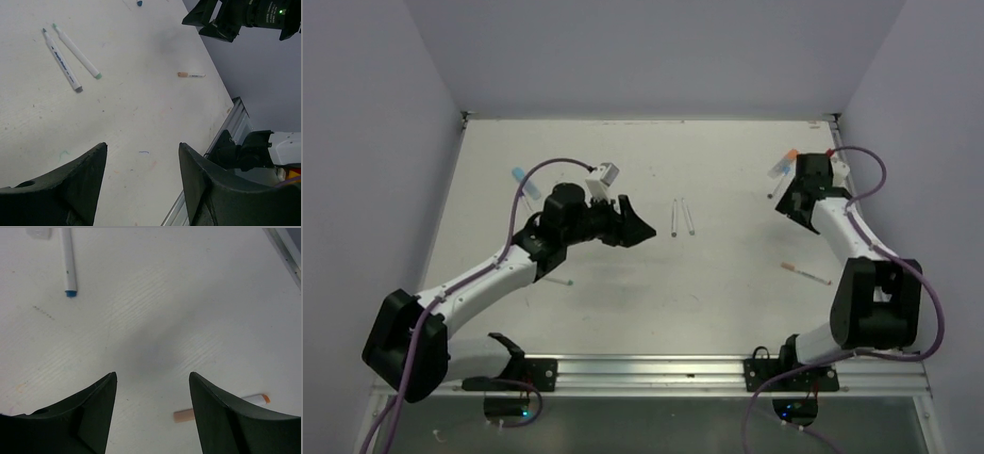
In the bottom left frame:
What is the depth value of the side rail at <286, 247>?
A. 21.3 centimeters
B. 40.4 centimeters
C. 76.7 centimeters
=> A
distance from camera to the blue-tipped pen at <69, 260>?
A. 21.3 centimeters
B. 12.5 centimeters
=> A
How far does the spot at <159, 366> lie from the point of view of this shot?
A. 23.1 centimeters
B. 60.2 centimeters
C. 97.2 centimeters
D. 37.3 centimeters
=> A
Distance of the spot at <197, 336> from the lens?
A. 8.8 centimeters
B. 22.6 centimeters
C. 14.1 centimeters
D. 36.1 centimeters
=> B
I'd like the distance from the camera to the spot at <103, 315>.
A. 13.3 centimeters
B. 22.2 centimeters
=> B
